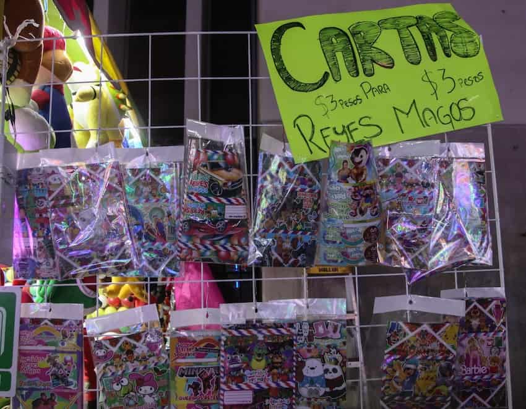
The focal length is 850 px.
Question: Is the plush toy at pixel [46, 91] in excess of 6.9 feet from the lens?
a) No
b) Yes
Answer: b)

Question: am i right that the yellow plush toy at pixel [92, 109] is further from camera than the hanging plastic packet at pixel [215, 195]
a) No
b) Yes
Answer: b)

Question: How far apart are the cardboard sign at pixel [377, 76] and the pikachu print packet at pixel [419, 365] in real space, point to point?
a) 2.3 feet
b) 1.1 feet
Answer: a)

